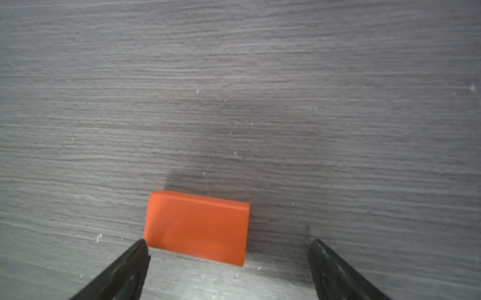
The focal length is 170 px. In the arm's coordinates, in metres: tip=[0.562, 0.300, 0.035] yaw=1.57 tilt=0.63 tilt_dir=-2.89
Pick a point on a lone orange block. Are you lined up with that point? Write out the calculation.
Lone orange block: at (196, 227)
Where the gripper would land if lowered straight down: (233, 246)
Error right in the picture ≈ -0.018 m
Error up in the picture ≈ 0.011 m
Picture right, in the arm's axes = (cos(yaw), sin(yaw)) = (cos(1.57), sin(1.57)) = (0.001, 1.000)
Picture up, in the arm's axes = (-sin(yaw), cos(yaw)) = (-1.000, 0.001)
Move = error right * picture right + error up * picture up = -0.018 * (0.001, 1.000) + 0.011 * (-1.000, 0.001) = (-0.011, -0.018) m
New position = tip + move = (0.562, 0.300) + (-0.011, -0.018) = (0.551, 0.282) m
Length of the move = sqrt((-0.011)^2 + (-0.018)^2) = 0.021 m
Lined up (within 0.02 m)? 0.021 >= 0.02, so no
